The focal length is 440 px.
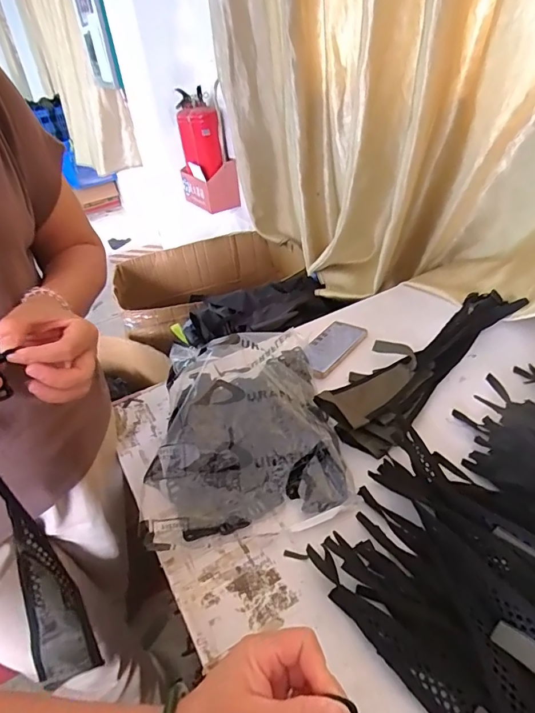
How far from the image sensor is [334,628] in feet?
1.475

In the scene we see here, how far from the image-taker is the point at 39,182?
0.553m

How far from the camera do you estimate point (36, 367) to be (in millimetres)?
365

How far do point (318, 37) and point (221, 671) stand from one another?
53.16 inches

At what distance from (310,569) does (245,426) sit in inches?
7.72

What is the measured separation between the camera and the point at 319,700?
0.283 meters

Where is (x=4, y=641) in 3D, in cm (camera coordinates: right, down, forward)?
(-33.7, 36.6, 56.4)

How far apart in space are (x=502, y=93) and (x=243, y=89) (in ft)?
3.205

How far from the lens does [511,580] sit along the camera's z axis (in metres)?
0.439

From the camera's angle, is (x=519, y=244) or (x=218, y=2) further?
(x=218, y=2)

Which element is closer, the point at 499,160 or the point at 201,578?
the point at 201,578

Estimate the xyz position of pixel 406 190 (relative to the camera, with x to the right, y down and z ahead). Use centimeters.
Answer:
(31.8, -38.1, 100.9)

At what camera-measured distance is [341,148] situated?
1238mm

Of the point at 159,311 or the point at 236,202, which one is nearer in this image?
the point at 159,311

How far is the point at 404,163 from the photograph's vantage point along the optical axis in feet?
3.044

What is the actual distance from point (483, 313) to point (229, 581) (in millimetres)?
659

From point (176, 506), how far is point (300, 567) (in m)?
0.175

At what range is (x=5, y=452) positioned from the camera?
1.532ft

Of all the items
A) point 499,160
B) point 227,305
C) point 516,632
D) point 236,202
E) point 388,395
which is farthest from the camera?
point 236,202

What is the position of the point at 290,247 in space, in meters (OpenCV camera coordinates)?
(0.086, -0.414, 1.670)

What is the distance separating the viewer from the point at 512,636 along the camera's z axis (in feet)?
1.263

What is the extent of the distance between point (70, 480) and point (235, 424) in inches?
8.62

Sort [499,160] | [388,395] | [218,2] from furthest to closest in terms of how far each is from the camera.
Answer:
1. [218,2]
2. [499,160]
3. [388,395]
